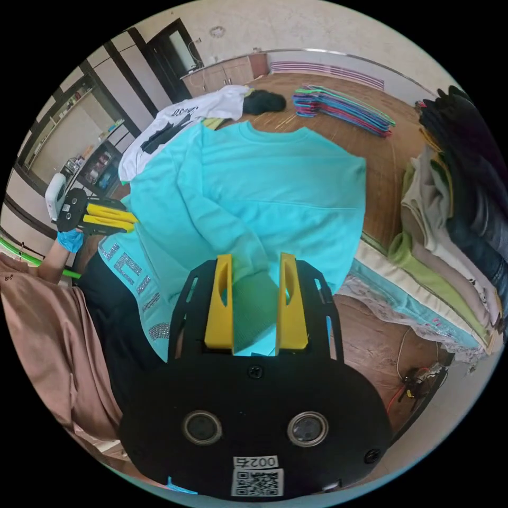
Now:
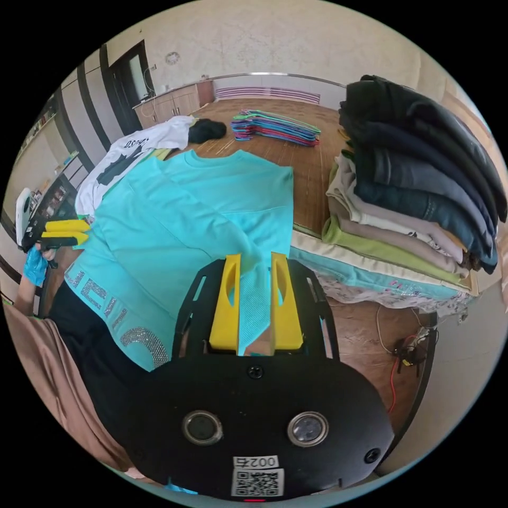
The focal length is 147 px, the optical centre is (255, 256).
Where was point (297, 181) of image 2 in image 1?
[369, 176]
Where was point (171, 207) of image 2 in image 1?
[220, 185]
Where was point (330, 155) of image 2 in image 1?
[403, 153]
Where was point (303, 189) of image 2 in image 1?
[374, 188]
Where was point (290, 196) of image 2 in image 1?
[362, 195]
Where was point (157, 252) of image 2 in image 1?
[200, 239]
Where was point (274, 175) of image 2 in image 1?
[344, 165]
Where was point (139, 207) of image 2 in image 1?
[184, 181]
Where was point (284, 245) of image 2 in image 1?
[348, 257]
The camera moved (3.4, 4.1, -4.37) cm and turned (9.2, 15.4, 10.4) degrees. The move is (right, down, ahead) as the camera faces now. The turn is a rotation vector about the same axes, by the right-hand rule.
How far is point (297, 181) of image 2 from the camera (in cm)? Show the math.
In image 1: (369, 176)
Lens distortion: too large to triangulate
Depth ~ 41.4 cm
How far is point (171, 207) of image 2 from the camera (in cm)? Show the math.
In image 1: (220, 185)
Lens distortion: too large to triangulate
Depth ~ 34.1 cm
